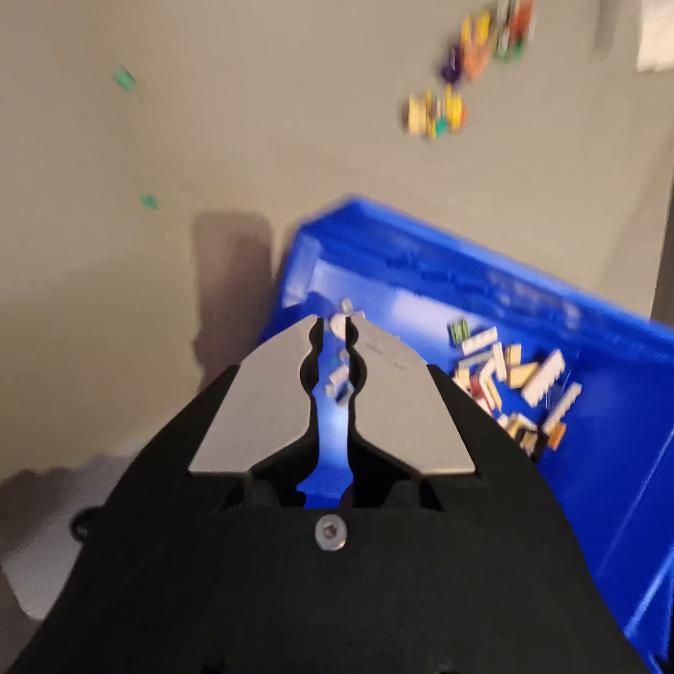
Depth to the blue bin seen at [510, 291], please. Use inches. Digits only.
5.7

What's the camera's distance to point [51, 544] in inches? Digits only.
7.9

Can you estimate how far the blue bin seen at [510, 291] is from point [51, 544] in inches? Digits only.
13.5

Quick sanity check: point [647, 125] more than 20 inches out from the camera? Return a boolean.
false

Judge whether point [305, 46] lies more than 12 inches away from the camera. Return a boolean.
false

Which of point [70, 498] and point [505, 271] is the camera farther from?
point [70, 498]

